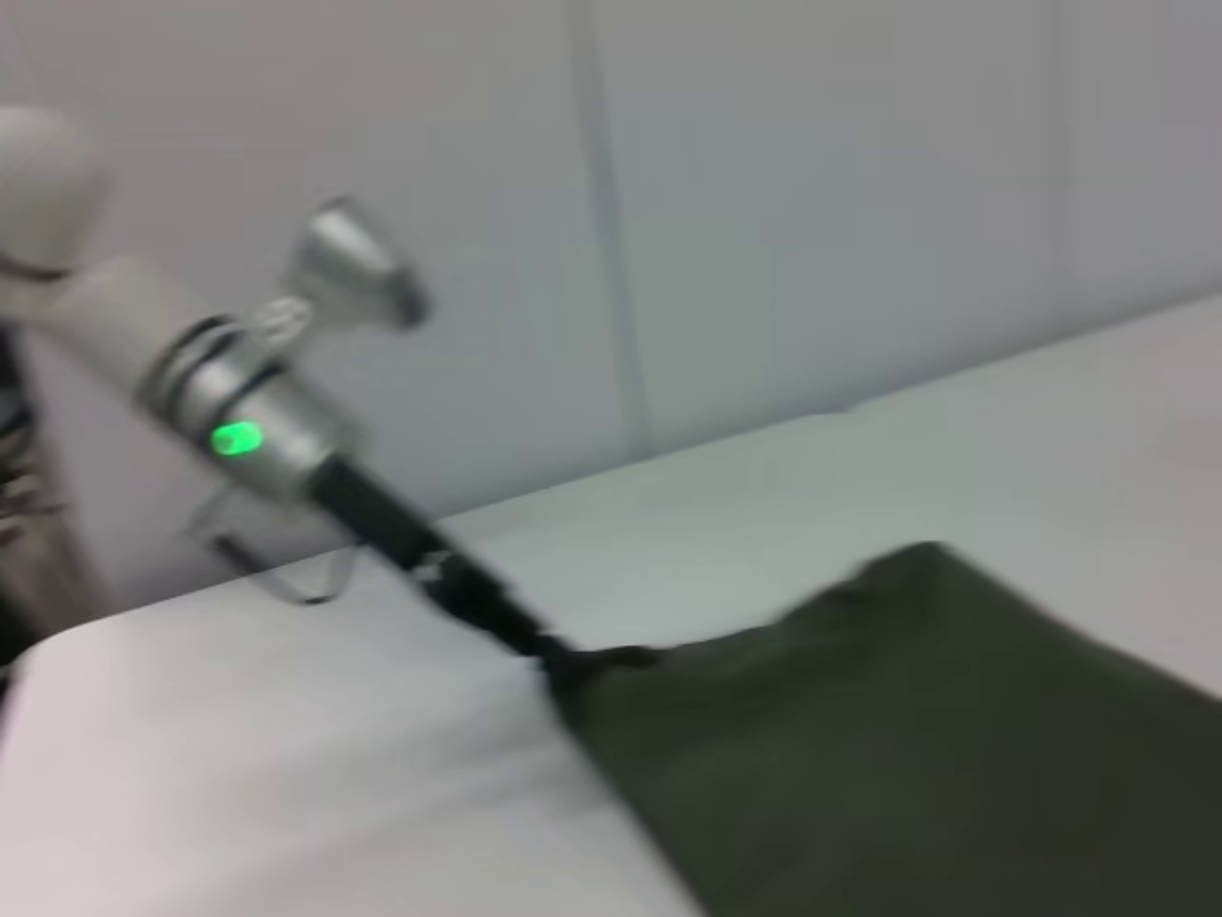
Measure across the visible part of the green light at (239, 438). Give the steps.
True size: about 2.3 cm
Edges: (210, 438), (264, 438)
Apparent size = 264 - 210 = 54 px
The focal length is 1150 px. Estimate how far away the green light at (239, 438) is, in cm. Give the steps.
Distance from the camera = focal length * true size / apparent size = 1150 * 2.3 / 54 = 49.0 cm
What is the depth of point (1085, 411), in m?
0.805
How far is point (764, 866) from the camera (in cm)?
42.4
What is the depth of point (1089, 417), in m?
0.796
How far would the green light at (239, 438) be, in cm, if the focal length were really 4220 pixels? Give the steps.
Distance from the camera = focal length * true size / apparent size = 4220 * 2.3 / 54 = 179.7 cm
